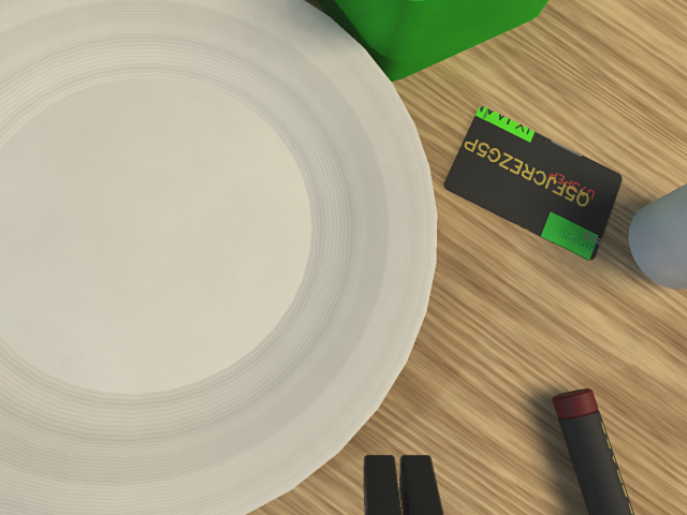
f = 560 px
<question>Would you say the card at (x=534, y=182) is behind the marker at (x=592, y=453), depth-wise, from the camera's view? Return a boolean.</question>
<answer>true</answer>
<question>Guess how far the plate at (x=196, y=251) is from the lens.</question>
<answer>about 10.2in</answer>
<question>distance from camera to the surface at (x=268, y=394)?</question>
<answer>about 9.5in</answer>
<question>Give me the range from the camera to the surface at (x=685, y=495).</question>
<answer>about 10.3in</answer>
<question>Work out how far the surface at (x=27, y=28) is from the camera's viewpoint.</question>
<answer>about 10.4in</answer>
